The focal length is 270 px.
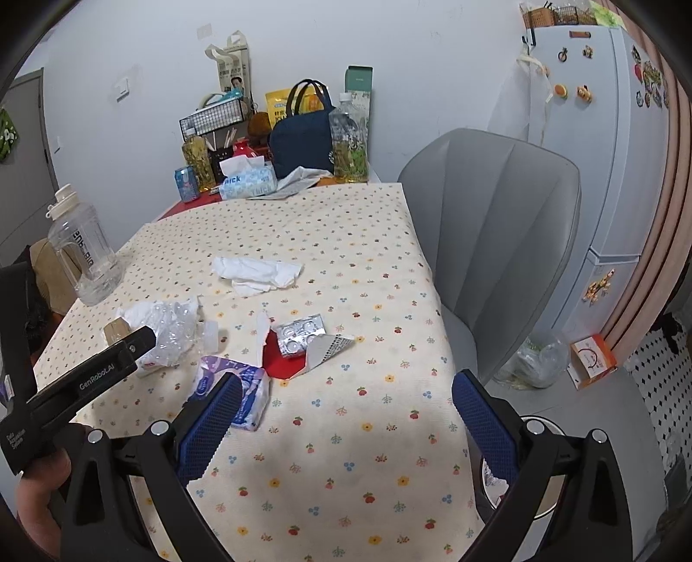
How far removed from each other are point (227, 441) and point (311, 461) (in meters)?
0.070

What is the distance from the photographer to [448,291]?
67.5 cm

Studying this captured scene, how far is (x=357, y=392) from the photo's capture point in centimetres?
20.6

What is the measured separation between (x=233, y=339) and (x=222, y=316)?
0.042 m

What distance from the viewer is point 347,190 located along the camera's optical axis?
547mm

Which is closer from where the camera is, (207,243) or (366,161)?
(207,243)

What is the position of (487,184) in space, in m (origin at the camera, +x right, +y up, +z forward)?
(0.325, 0.256, 0.508)

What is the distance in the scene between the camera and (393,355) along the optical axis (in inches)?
9.08

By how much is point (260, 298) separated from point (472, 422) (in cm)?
26.7

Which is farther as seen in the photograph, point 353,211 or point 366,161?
point 366,161

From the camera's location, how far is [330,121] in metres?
0.526

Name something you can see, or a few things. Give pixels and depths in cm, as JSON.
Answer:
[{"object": "blister pack", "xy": [301, 335], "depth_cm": 22.2}]

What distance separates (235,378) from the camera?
0.325ft

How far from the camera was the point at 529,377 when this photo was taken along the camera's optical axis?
807 mm

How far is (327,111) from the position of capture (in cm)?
57.8

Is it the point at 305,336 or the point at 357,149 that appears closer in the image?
the point at 305,336

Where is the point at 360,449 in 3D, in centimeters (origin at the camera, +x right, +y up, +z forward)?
(1.1, -11.0, 16.8)

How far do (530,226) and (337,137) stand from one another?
464 millimetres
